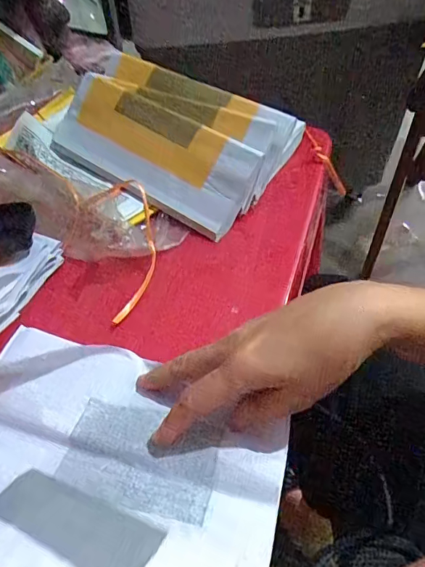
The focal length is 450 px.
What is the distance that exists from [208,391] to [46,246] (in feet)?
0.80

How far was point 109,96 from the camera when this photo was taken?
0.49 m

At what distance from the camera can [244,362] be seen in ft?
0.89

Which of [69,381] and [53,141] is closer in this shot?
[69,381]

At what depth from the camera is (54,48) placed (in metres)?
1.35

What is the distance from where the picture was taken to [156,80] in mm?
496

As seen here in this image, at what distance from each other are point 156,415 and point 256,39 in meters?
0.70

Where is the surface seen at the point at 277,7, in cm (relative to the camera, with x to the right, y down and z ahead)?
(11.0, -46.6, 75.4)

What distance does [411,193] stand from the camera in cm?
120.3

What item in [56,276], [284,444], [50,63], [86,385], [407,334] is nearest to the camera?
[407,334]

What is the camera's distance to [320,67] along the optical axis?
84.6cm

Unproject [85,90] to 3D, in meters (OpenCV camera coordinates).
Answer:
(-0.145, -0.219, 0.509)

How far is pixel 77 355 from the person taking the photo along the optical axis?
353 mm

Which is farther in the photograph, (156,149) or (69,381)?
(156,149)

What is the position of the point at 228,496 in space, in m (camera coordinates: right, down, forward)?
(0.011, 0.137, 0.288)

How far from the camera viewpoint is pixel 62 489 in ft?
0.95

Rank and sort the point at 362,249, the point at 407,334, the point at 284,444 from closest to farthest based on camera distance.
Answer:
1. the point at 407,334
2. the point at 284,444
3. the point at 362,249

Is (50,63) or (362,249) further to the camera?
(50,63)

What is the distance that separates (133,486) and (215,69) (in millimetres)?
824

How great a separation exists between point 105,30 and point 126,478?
1.59m

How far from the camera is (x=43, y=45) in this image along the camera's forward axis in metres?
1.34

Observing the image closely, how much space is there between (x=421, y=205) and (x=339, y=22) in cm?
60.9

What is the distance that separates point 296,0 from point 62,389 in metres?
0.74
